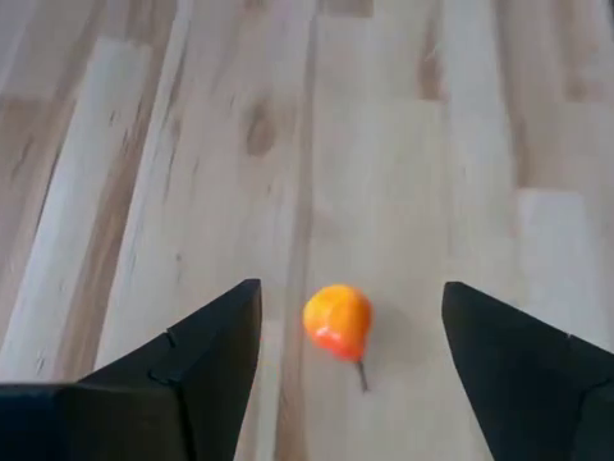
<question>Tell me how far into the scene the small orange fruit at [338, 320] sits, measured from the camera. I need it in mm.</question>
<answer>about 186 mm</answer>
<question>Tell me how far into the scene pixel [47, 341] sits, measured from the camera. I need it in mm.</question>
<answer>about 198 mm</answer>
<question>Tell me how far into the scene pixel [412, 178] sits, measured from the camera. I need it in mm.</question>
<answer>about 246 mm</answer>
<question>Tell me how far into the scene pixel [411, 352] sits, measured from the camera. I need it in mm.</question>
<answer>about 209 mm</answer>
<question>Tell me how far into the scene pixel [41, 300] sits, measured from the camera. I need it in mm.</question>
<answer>about 205 mm</answer>
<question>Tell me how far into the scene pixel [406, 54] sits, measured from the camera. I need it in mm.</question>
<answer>about 281 mm</answer>
